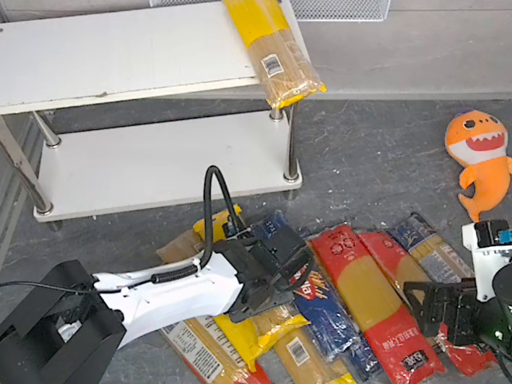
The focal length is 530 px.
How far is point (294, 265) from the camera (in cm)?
71.0
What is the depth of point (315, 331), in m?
0.83
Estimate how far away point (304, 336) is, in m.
0.84
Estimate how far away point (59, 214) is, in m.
0.96
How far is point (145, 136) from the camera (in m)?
1.07
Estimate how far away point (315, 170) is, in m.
1.10
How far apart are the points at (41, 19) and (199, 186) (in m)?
0.42
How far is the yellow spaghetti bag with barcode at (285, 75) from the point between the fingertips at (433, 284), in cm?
34.9
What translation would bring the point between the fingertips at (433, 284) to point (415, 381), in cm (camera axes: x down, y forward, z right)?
16.4, 7.2, -0.3
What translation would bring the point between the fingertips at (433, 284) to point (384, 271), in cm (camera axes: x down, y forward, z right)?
2.7, 18.7, -2.3
